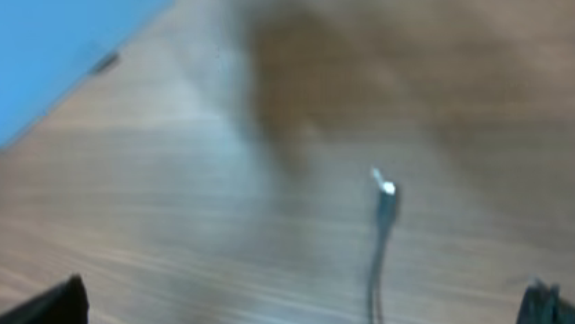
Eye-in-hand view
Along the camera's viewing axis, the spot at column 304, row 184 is 383mm out.
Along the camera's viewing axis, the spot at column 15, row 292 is 603mm out.
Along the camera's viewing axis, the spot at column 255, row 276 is 401mm out.
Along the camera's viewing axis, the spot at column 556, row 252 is 280mm out.
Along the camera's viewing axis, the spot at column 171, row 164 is 468mm out.
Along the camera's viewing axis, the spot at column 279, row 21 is 411mm out.
